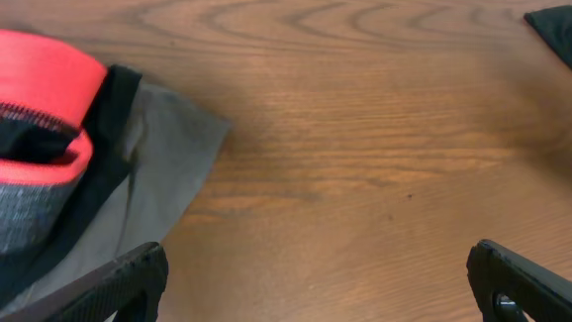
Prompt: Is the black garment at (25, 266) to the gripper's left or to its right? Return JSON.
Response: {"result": "left"}

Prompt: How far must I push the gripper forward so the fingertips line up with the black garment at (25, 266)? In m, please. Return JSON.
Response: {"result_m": 0.056}

